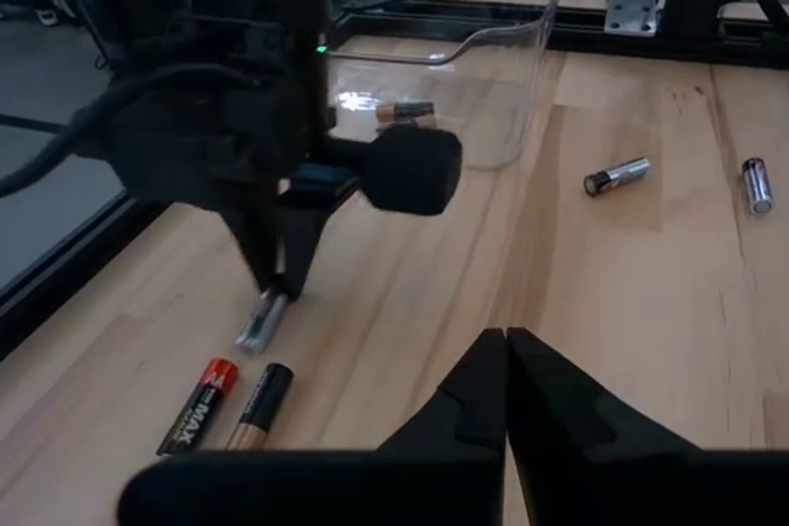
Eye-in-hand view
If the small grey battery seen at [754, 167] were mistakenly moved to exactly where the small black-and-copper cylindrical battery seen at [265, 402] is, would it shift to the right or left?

Left.

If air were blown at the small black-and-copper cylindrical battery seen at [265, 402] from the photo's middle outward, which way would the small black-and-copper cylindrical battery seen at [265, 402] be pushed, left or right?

Left.

